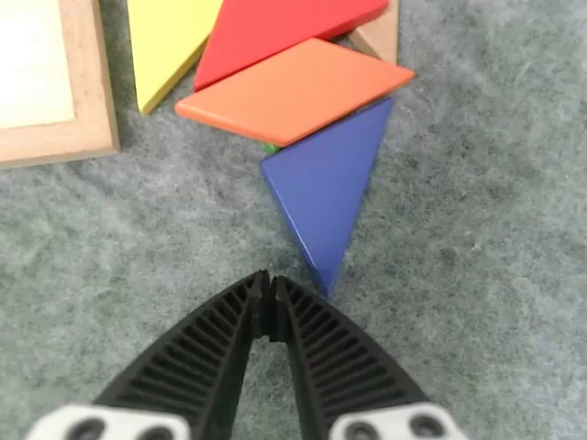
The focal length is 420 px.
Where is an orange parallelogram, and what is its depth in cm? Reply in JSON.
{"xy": [293, 92], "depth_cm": 12.5}
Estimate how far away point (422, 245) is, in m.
0.143
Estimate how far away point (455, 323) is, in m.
0.142
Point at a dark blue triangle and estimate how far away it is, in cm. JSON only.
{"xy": [326, 192], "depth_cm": 12.8}
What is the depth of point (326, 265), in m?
0.125
